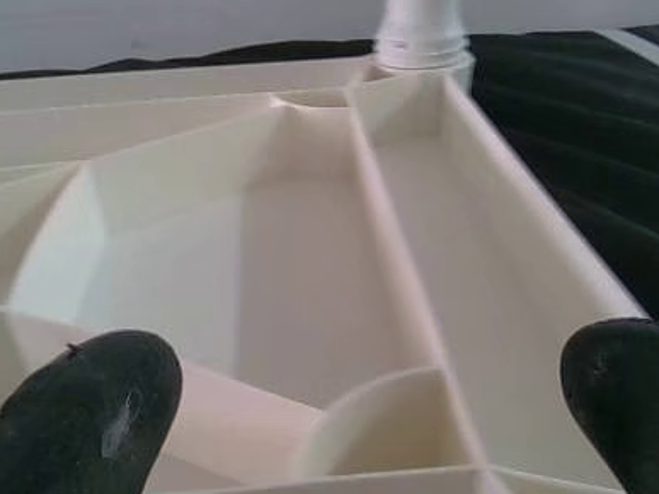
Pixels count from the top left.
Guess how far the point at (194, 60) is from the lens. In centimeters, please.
Approximately 55.2 cm.

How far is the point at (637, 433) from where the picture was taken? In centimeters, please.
It's about 8.0 cm away.

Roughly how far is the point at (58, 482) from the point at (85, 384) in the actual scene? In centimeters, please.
It comes to 1.4 cm.

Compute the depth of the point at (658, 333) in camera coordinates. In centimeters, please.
Roughly 8.8 cm.

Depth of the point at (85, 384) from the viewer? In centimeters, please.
Depth: 7.6 cm.

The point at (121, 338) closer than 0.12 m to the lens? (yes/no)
Yes.

